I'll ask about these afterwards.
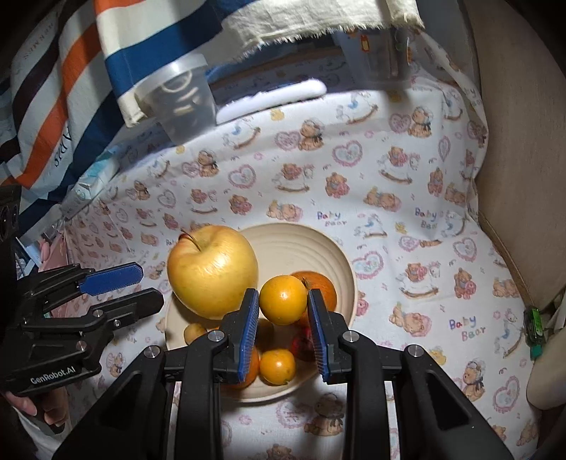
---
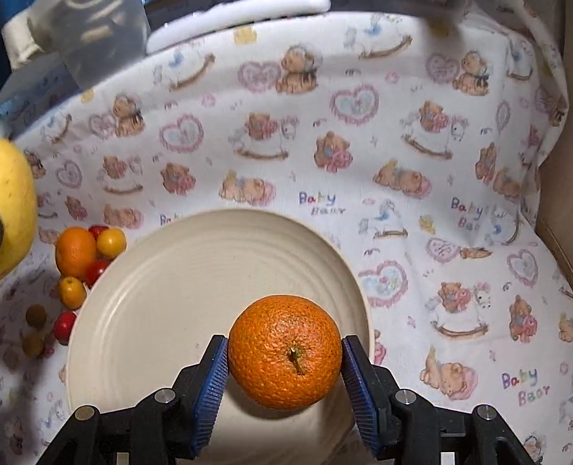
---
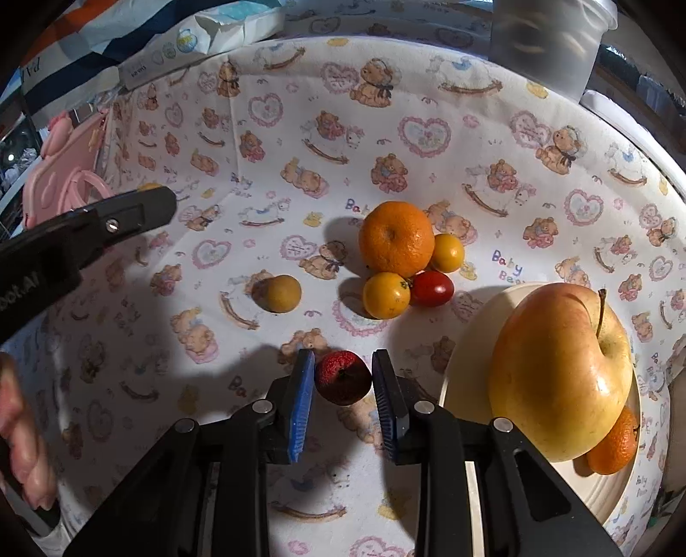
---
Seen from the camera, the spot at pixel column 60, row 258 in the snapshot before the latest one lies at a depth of 19.7 cm.
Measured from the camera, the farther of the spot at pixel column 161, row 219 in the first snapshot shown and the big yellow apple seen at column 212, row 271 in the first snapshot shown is the spot at pixel column 161, row 219 in the first snapshot shown.
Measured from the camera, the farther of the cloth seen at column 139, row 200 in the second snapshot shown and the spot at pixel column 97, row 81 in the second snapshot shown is the cloth seen at column 139, row 200 in the second snapshot shown.
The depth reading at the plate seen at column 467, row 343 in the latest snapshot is 12.8 cm.
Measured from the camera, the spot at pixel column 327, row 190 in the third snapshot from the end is 26.6 cm away.
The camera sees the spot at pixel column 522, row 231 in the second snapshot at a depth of 19.3 cm.
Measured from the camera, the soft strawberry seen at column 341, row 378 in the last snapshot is 11.0 cm away.
